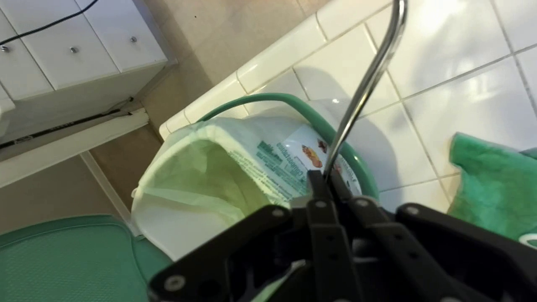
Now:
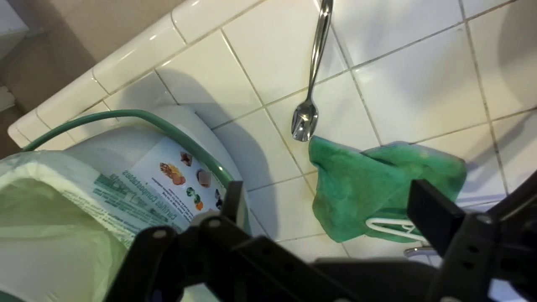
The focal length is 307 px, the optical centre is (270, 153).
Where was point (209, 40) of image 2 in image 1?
[350, 34]
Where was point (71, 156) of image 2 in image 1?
[239, 124]
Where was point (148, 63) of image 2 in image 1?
[287, 63]
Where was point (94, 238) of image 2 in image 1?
[233, 213]
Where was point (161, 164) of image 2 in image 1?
[302, 146]
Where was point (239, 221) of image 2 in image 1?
on the gripper
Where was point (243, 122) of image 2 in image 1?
[375, 118]
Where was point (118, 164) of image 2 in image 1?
[273, 137]
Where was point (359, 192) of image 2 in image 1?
[514, 201]
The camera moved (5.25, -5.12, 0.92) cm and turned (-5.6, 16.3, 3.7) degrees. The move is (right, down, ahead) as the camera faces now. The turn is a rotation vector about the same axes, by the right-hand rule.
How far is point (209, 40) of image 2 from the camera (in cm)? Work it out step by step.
Match in image 1: (350, 34)
Lens distortion: small
Without the rotation = (350, 34) rotated by (5.6, -16.3, -3.7) degrees = (254, 0)
Disparity in x = 254 − 209 = 45 px
Pixels from centre = 254 − 270 = -16 px
Depth = (focal length × move right − pixels from centre × move ahead) ÷ disparity = (307 × 5.25 − (-16) × 0.92) ÷ 45 = (1611.75 − (-14.72)) ÷ 45 = 1626.47 ÷ 45 = 36.1 cm
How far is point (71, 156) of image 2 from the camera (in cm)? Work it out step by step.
Match in image 1: (239, 124)
Lens distortion: small
Without the rotation = (239, 124) rotated by (5.6, -16.3, -3.7) degrees = (141, 95)
Disparity in x = 141 − 71 = 70 px
Pixels from centre = 141 − 270 = -129 px
Depth = (focal length × move right − pixels from centre × move ahead) ÷ disparity = (307 × 5.25 − (-129) × 0.92) ÷ 70 = (1611.75 − (-118.68)) ÷ 70 = 1730.43 ÷ 70 = 24.7 cm
